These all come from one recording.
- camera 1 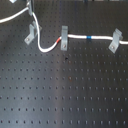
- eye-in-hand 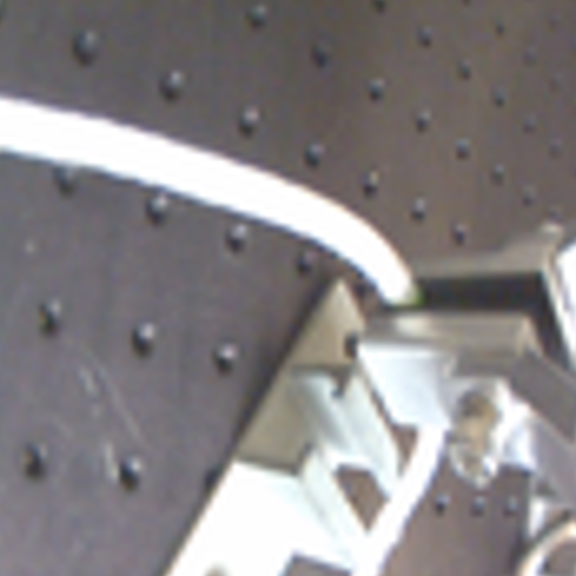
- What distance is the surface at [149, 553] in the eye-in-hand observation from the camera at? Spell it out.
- one hundred sixty-two millimetres
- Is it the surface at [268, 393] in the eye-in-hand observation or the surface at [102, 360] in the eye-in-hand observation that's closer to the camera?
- the surface at [102, 360] in the eye-in-hand observation
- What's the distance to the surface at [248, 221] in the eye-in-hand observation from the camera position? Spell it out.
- one hundred eighty-seven millimetres
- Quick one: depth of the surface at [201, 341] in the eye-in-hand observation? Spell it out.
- one hundred seventy-six millimetres
